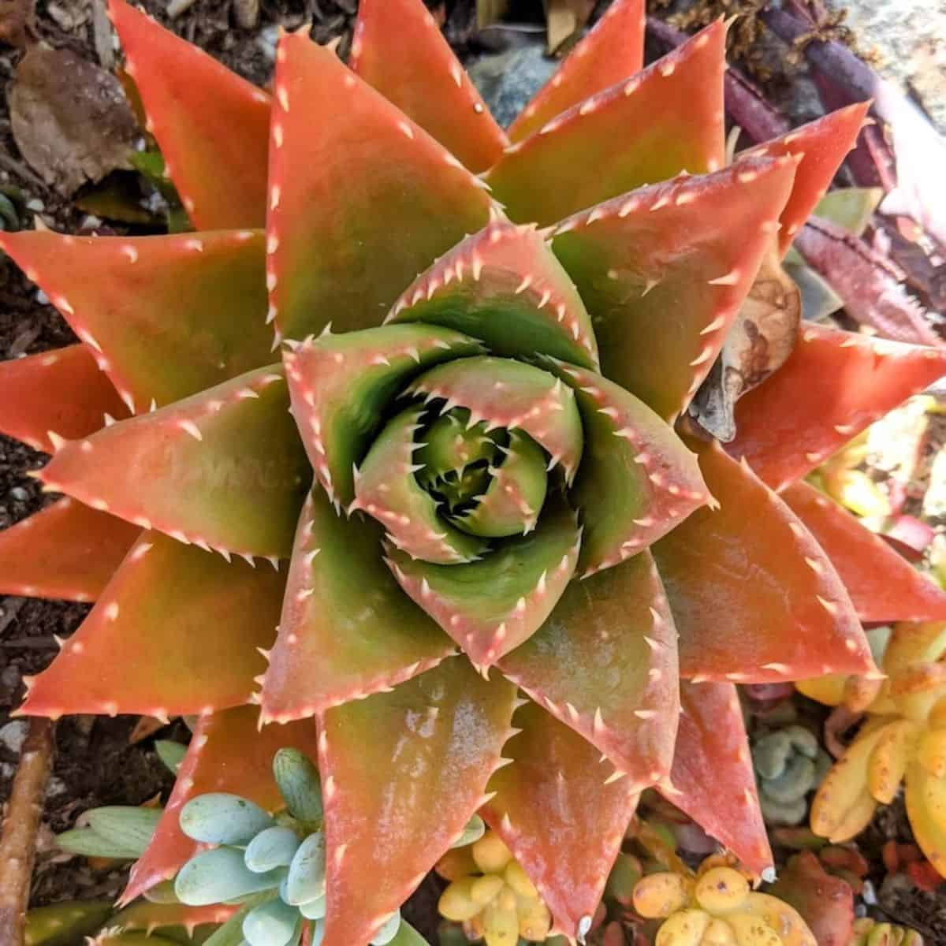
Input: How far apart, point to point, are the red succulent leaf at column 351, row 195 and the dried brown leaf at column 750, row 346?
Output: About 10.3 centimetres
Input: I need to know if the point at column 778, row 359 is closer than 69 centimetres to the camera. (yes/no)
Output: Yes
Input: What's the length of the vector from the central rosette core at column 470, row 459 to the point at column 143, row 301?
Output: About 8.5 centimetres
